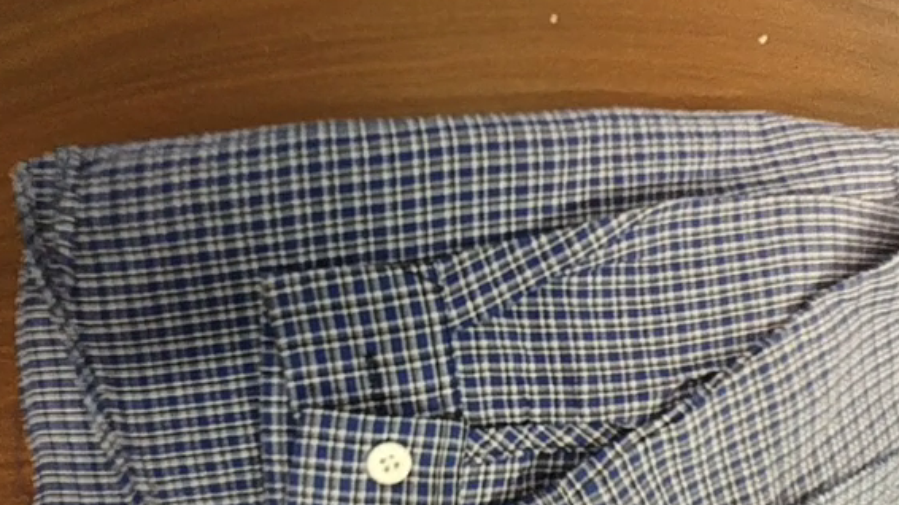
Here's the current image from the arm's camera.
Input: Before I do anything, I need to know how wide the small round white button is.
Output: 1.4 cm
